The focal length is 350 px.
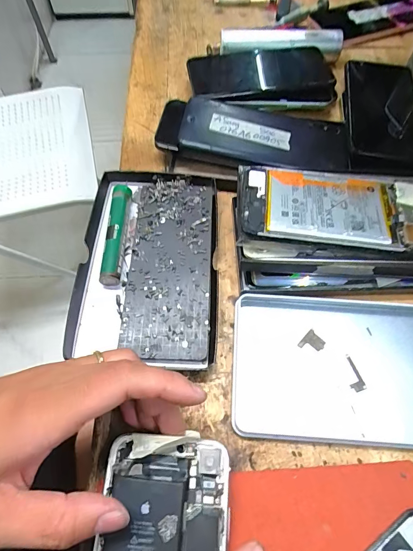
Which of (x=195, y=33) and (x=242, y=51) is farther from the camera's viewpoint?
(x=195, y=33)

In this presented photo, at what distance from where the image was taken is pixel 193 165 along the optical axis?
0.344 meters

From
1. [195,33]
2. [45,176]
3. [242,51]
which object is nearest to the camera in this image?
[242,51]

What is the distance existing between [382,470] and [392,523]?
2.8cm

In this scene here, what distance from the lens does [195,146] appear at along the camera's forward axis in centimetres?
32.7

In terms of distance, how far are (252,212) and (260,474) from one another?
0.179 meters

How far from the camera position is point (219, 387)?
0.836ft

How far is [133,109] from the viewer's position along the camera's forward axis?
1.265ft

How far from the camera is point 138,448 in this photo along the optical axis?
21.7 cm

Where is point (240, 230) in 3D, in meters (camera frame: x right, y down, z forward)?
(0.025, -0.034, 0.266)

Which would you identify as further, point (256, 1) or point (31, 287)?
point (31, 287)

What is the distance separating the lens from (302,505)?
215 mm

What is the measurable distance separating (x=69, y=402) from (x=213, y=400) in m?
0.110

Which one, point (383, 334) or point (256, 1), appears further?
point (256, 1)

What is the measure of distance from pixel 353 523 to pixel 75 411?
0.178 m

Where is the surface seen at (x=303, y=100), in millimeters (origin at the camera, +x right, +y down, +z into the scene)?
(99, -178, 359)

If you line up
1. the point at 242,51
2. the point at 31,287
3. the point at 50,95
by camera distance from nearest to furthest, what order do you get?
the point at 242,51
the point at 50,95
the point at 31,287

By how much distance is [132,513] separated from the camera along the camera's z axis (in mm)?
205

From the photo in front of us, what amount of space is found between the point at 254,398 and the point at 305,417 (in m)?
0.035

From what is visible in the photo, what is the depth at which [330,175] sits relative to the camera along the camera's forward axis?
0.290 m

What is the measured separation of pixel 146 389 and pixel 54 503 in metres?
0.070

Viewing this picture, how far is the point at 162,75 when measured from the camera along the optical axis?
16.45 inches

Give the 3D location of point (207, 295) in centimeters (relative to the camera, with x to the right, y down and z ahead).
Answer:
(0.1, 1.5, 27.3)
